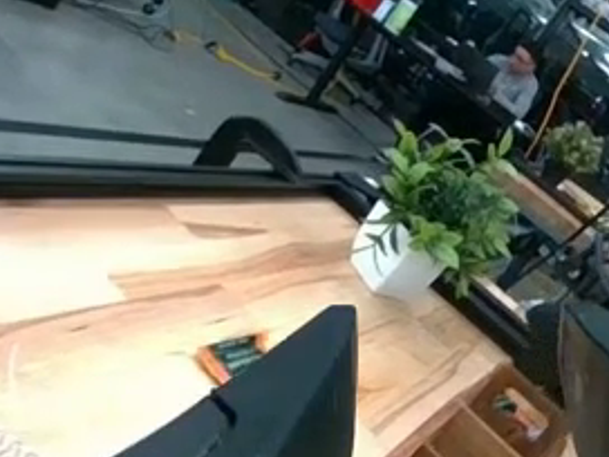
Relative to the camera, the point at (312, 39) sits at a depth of 3.90 m.
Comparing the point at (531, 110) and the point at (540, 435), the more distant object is the point at (531, 110).
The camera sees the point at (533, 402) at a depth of 0.52 m.
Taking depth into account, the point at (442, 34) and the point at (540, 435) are 3.41 m apart.
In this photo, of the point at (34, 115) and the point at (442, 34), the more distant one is the point at (442, 34).
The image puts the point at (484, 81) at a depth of 3.56 m.
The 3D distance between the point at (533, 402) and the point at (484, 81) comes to 3.24 m.
